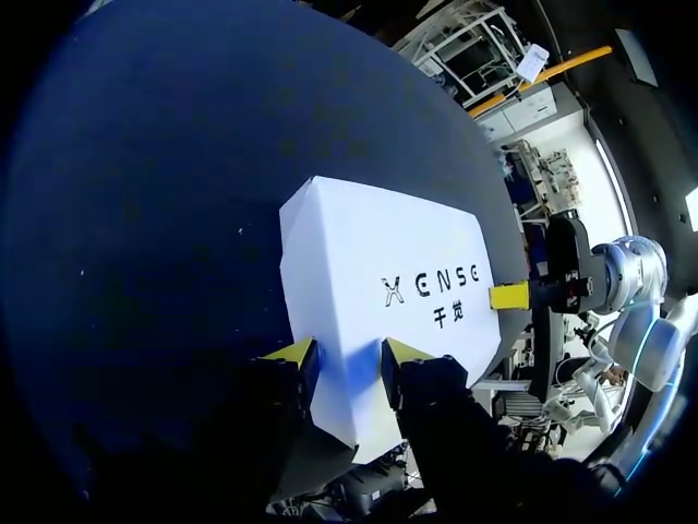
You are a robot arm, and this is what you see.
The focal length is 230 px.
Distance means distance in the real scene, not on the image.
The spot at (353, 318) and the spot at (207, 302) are 8 cm apart.
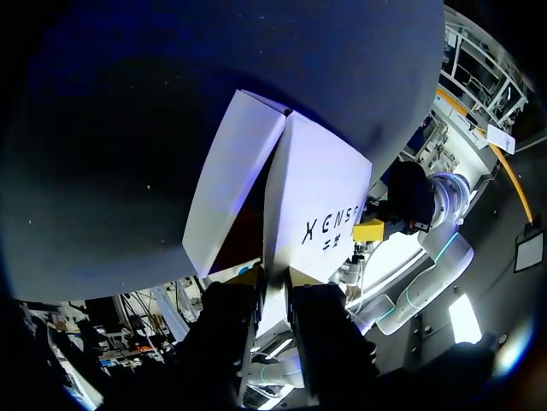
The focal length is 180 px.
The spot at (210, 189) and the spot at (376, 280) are 531 cm apart.
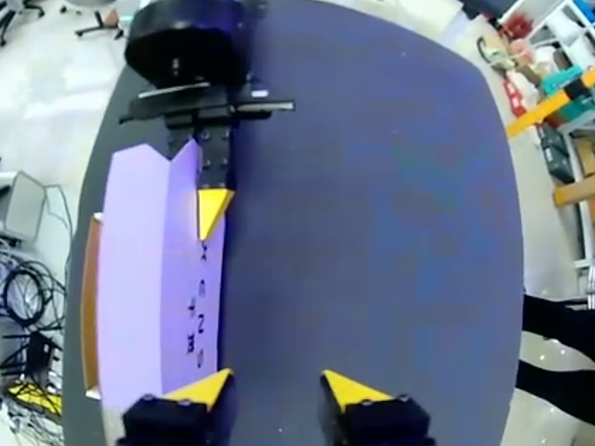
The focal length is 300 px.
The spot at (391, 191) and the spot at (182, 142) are 28 cm apart.
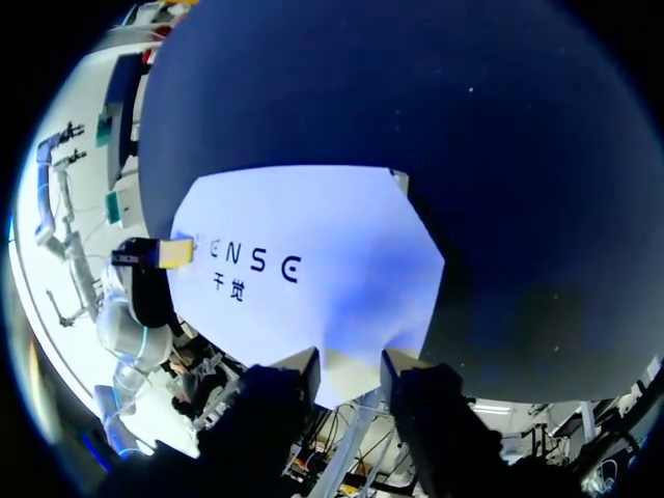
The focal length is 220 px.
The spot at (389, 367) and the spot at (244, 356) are 13 cm apart.
